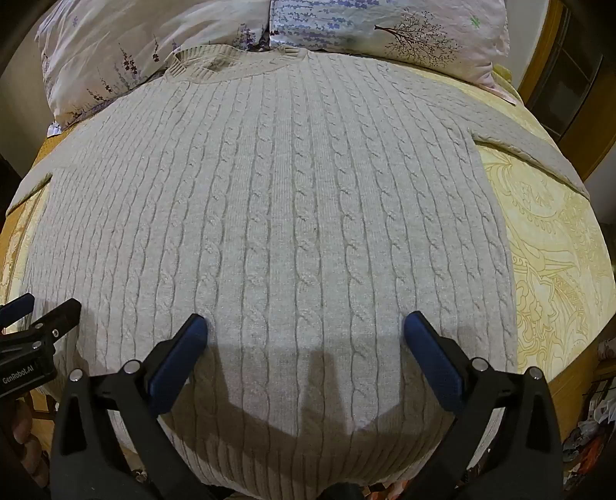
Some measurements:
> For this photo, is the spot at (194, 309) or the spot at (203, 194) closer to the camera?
spot at (194, 309)
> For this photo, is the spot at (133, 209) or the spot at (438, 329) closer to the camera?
spot at (438, 329)
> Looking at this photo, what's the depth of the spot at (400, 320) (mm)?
100
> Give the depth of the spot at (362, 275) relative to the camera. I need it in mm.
107
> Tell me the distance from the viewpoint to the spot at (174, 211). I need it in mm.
118
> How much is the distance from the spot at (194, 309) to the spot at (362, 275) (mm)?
81
